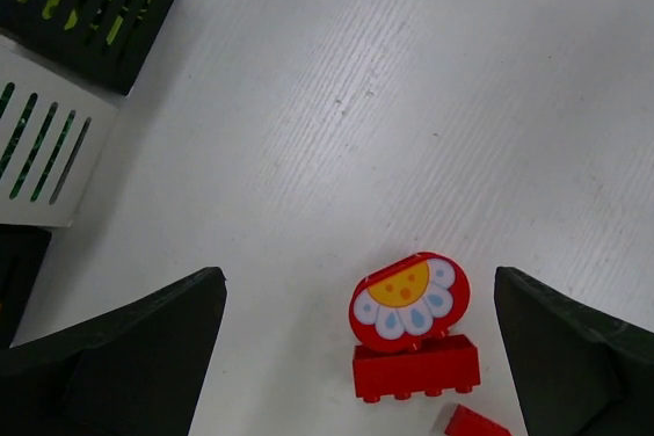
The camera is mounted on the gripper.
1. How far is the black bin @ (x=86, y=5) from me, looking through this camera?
8.0 inches
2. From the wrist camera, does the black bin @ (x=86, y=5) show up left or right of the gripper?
Left
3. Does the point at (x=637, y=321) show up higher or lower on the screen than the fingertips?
Lower
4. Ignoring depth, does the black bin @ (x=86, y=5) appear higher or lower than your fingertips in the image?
Higher
